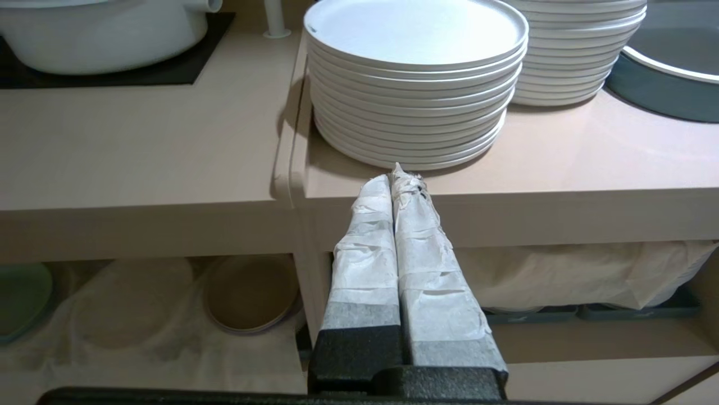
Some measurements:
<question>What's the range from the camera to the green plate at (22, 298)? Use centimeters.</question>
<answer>77.0 centimeters</answer>
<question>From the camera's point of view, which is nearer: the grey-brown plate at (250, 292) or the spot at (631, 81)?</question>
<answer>The spot at (631, 81)</answer>
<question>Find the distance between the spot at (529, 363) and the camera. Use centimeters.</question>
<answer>72.5 centimeters</answer>
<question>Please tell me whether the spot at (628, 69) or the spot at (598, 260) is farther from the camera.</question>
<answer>The spot at (598, 260)</answer>
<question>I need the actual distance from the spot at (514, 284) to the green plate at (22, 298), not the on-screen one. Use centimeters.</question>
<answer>101.7 centimeters</answer>
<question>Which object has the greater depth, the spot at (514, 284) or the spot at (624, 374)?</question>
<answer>The spot at (624, 374)</answer>
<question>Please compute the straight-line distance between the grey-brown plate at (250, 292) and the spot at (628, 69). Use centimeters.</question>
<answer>75.2 centimeters</answer>
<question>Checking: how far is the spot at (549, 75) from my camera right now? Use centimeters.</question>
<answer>45.7 centimeters</answer>
